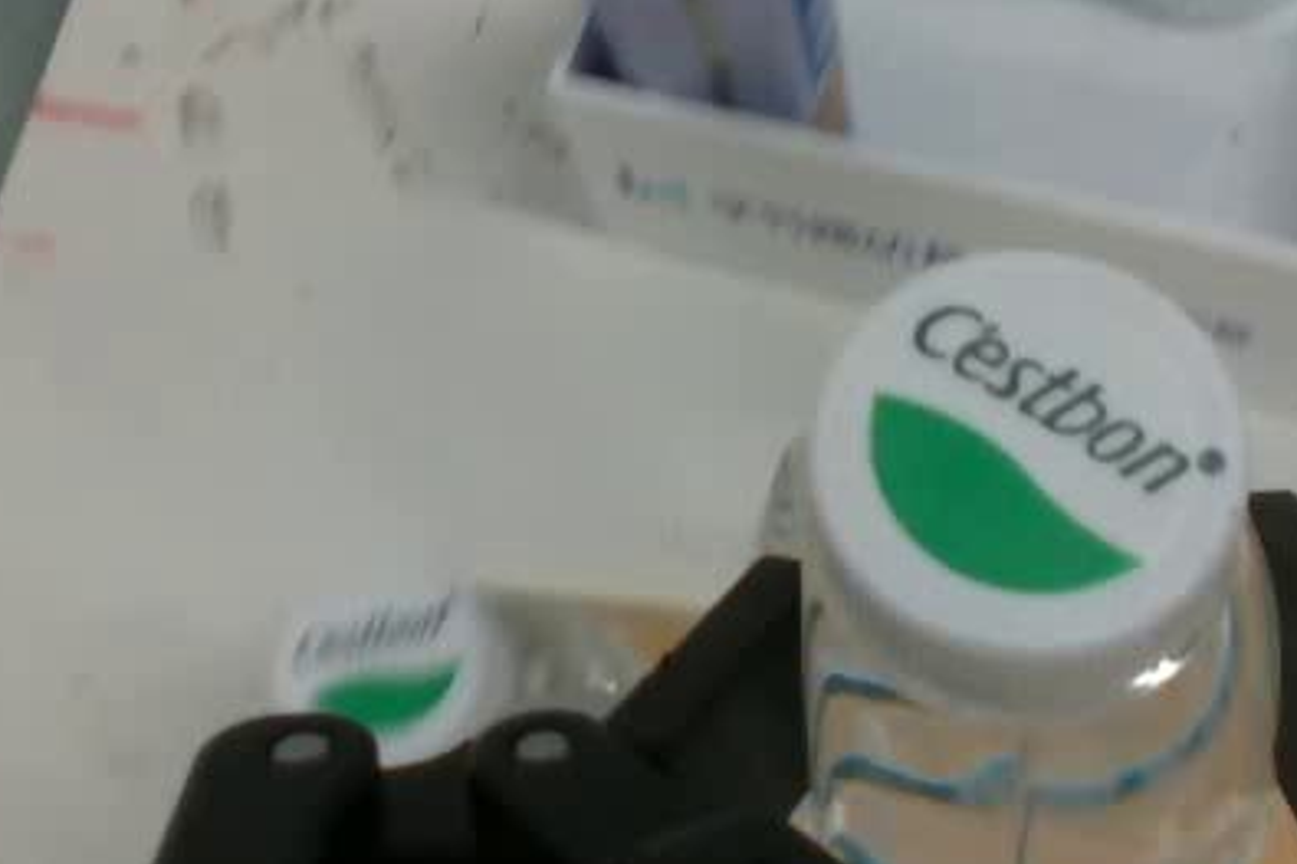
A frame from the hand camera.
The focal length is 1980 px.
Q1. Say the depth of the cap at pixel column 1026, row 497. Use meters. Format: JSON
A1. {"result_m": 0.156}

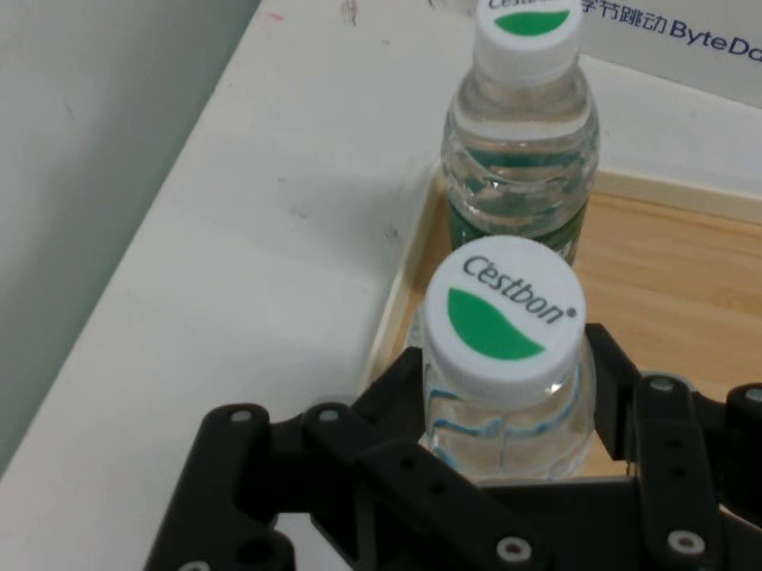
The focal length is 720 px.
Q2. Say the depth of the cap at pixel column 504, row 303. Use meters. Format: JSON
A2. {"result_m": 0.158}

